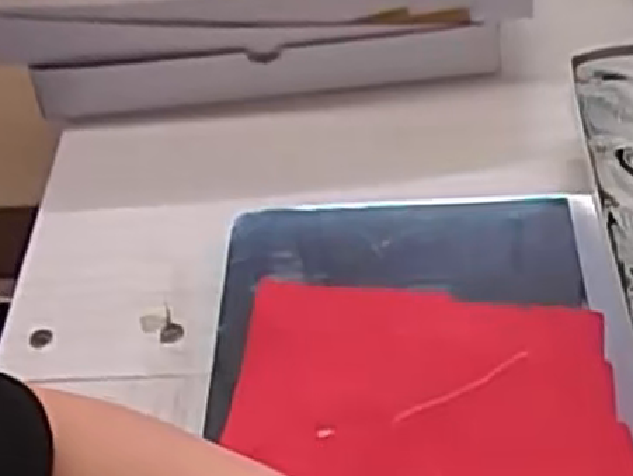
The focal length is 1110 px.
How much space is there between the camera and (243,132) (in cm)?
65.3

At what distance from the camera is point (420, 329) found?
52.9 cm

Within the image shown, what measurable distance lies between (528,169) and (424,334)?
14.2 centimetres

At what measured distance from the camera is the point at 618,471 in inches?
18.05

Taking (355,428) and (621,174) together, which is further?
(621,174)

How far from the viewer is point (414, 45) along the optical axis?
0.651 m

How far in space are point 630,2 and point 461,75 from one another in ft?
0.459

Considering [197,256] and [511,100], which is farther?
[511,100]

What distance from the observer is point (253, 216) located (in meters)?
0.604

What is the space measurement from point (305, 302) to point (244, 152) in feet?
0.423

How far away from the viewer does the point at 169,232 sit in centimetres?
61.1

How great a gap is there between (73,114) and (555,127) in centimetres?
28.3

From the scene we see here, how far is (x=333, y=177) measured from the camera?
2.039 feet

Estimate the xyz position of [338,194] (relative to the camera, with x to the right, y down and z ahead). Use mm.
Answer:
(13, -24, 618)

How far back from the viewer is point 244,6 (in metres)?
0.623

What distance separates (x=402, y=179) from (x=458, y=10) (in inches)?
4.05

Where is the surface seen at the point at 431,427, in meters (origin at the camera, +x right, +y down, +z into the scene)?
(0.050, 0.082, 0.475)

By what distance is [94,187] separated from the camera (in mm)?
639

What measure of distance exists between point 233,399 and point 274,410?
0.070 feet

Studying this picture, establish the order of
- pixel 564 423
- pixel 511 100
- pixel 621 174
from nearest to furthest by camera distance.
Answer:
pixel 564 423 < pixel 621 174 < pixel 511 100

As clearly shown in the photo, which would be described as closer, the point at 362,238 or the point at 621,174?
the point at 621,174

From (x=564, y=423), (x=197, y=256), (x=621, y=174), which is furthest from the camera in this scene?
(x=197, y=256)

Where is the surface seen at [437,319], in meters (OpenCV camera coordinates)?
(0.059, 0.039, 0.532)
